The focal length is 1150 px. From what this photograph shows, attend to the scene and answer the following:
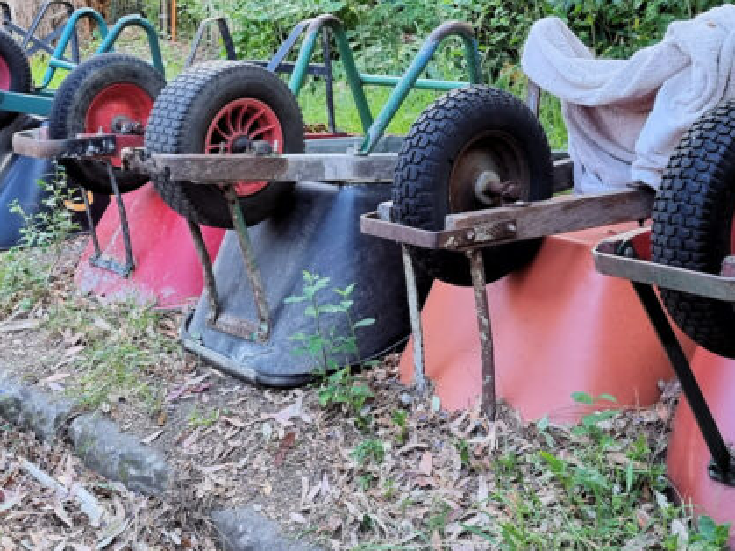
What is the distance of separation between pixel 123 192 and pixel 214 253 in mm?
715

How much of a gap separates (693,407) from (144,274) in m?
2.63

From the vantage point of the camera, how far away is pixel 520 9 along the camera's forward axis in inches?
276

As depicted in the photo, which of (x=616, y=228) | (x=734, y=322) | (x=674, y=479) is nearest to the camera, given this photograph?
(x=734, y=322)

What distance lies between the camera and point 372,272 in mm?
4179

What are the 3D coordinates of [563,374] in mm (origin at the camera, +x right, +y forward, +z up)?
(578, 3590, -290)

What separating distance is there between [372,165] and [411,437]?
0.94m

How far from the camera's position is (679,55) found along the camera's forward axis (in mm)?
3468

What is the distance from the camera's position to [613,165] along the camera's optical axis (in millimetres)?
3778

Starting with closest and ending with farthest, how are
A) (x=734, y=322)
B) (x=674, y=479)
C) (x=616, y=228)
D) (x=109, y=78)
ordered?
(x=734, y=322)
(x=674, y=479)
(x=616, y=228)
(x=109, y=78)

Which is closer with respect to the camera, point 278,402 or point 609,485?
point 609,485

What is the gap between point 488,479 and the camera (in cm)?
346

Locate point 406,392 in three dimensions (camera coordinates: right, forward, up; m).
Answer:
(0.12, 3.97, -0.39)

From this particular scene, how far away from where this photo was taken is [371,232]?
3.31 m

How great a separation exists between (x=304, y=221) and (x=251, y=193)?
0.27 metres

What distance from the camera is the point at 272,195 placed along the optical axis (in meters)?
4.17

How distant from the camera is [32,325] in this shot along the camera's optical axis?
482 cm

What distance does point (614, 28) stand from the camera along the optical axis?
22.1ft

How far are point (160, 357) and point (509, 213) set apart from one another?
5.54 ft

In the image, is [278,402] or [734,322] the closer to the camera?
[734,322]

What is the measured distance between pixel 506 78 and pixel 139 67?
2846 mm

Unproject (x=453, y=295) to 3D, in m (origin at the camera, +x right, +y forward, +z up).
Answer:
(0.28, 3.97, -0.06)
